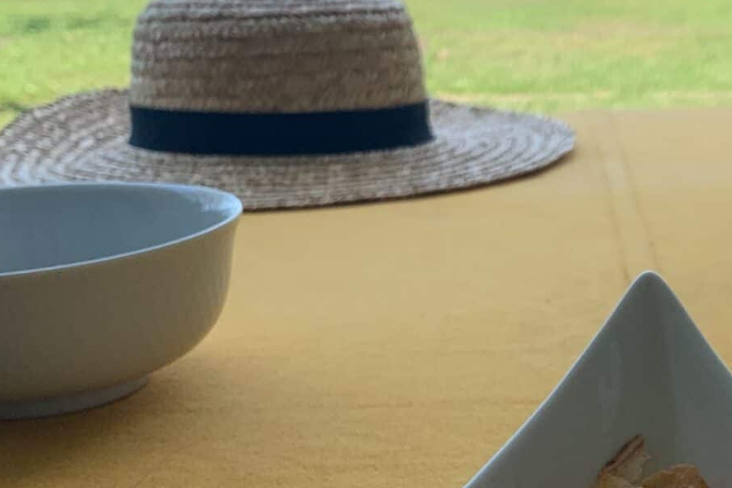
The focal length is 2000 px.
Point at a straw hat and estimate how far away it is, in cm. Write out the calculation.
Pixel: (276, 103)
Edge pixels: (13, 120), (564, 124)
Size in the image = √((564 - 13)² + (124 - 120)²) = 551 px
Physical size ≈ 28.5 cm
Distance from the camera = focal length × physical size / size in the image = 2000 × 28.5 / 551 = 103.4 cm
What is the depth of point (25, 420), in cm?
64.2
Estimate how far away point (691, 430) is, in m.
0.544
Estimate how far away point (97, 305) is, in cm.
61.6
